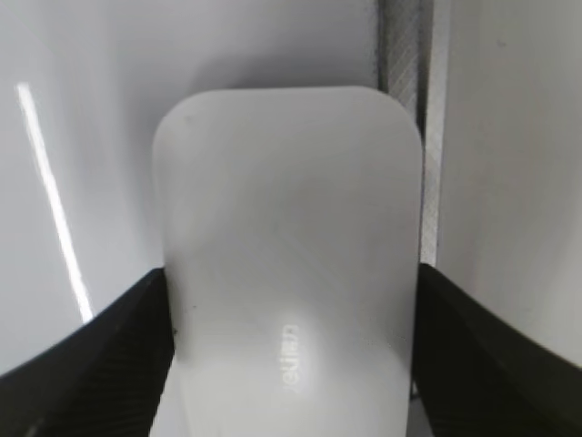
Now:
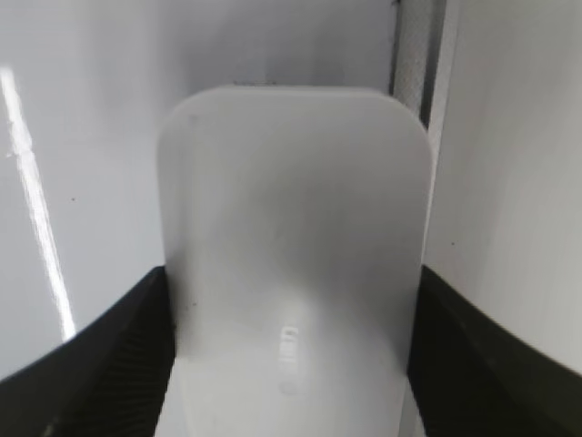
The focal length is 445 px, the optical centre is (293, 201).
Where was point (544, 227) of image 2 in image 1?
out of view
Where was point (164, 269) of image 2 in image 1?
on the gripper
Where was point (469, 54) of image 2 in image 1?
out of view
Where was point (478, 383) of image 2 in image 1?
on the gripper
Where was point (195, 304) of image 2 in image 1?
moved
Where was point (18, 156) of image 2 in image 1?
out of view
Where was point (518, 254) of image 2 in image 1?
out of view
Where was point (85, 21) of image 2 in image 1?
out of view
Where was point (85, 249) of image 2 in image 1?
out of view
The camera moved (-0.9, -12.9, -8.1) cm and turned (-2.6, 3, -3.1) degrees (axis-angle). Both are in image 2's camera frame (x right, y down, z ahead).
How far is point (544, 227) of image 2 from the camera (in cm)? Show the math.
Match in image 1: out of view, so can't triangulate
Estimated depth ≈ 16.9 cm
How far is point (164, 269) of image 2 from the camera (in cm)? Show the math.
Match in image 1: it moves with the camera, so can't triangulate
Estimated depth ≈ 11.3 cm
